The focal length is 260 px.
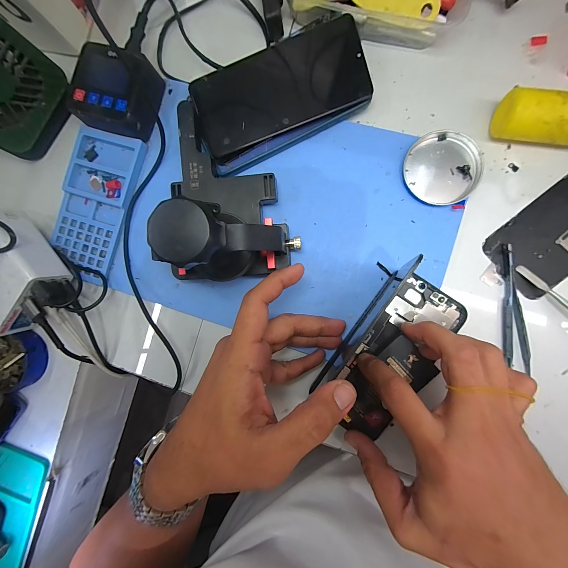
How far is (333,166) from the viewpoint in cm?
24.9

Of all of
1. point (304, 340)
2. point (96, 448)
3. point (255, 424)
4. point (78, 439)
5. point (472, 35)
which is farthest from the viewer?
point (96, 448)

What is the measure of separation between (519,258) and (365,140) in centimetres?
17.5

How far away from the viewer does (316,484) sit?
0.269 m

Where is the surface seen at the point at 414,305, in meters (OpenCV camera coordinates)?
(0.114, 0.019, 0.229)

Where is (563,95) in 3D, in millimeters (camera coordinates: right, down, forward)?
(218, -148, 204)

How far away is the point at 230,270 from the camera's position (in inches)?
8.50

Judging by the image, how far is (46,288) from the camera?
23.4 cm

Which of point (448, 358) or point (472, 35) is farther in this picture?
point (472, 35)

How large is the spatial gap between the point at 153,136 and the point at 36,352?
0.256 meters

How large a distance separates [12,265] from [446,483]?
0.363 meters

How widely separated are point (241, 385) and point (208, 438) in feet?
0.125

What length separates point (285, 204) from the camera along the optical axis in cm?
25.1

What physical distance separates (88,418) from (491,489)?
0.388 metres

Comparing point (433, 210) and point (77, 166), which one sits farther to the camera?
point (77, 166)

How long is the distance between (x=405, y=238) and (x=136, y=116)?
0.276 metres

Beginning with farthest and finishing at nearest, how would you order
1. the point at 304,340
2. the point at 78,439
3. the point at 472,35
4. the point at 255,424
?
1. the point at 78,439
2. the point at 472,35
3. the point at 304,340
4. the point at 255,424

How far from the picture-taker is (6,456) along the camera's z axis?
28.2cm

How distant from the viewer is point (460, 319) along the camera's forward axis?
0.224 m

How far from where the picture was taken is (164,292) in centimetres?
26.1

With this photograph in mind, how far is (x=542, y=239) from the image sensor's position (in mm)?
232

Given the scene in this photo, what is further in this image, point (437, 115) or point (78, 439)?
point (78, 439)

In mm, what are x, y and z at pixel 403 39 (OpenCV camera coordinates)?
(114, -232, 248)
